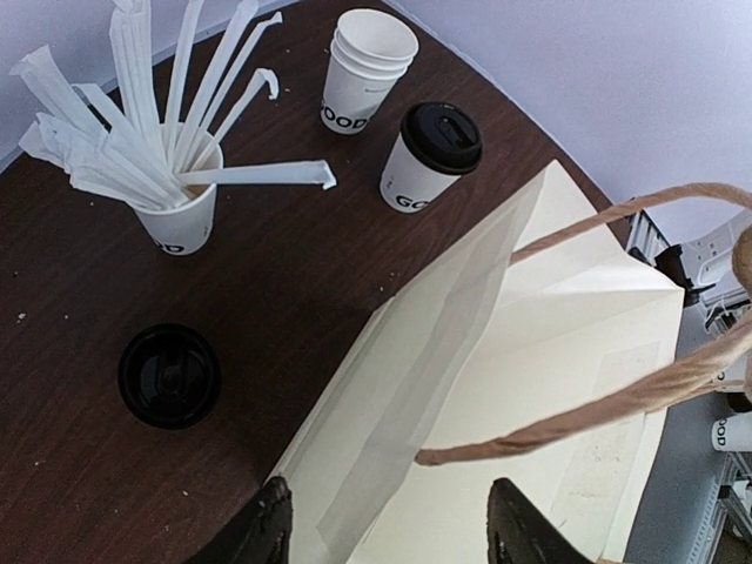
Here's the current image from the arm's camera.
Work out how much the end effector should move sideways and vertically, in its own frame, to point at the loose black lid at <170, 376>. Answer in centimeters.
18.9 cm to the left, then 10.3 cm down.
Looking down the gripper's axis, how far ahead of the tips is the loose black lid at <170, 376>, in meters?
0.181 m.
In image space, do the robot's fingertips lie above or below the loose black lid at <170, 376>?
Below.
